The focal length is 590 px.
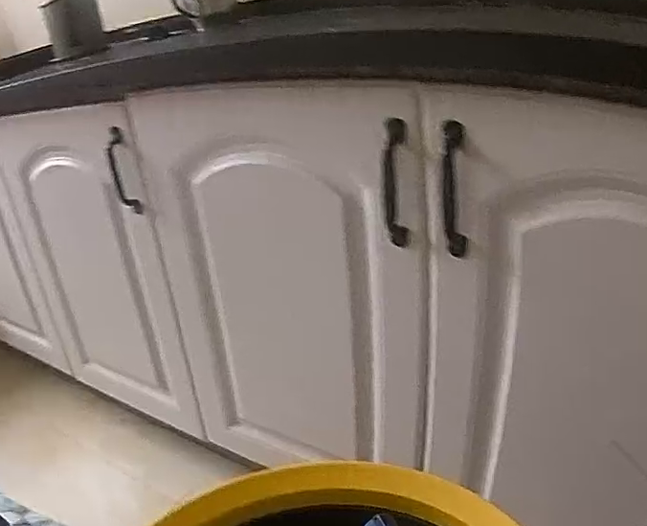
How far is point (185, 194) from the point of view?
2.389ft

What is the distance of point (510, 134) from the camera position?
0.478m

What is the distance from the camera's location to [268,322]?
747 mm

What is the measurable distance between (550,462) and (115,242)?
2.216 ft

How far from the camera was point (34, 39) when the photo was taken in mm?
1591

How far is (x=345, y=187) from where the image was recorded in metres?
0.596

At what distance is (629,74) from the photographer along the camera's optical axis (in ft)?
1.255

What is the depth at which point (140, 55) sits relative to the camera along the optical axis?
642mm

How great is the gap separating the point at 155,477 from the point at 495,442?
26.79 inches

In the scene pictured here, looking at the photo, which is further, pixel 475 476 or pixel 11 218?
pixel 11 218

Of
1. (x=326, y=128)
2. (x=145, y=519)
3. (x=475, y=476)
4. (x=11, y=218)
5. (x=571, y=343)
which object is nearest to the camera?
(x=571, y=343)

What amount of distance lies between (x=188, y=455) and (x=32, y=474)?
34.2cm

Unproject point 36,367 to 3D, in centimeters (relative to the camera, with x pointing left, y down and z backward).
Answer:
(73.8, 25.8, -137.6)

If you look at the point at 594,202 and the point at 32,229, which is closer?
the point at 594,202

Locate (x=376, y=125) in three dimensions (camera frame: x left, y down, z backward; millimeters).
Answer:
(-53, -129, -547)

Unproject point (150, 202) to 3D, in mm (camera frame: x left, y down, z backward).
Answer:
(229, -85, -772)

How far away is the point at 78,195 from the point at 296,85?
45.7cm

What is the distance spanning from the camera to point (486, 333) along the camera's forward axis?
0.574m

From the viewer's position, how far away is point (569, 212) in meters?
0.476

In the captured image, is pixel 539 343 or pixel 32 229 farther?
pixel 32 229

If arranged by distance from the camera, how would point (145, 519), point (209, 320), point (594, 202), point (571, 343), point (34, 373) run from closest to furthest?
point (594, 202) → point (571, 343) → point (209, 320) → point (145, 519) → point (34, 373)

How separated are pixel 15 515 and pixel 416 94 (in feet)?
1.497
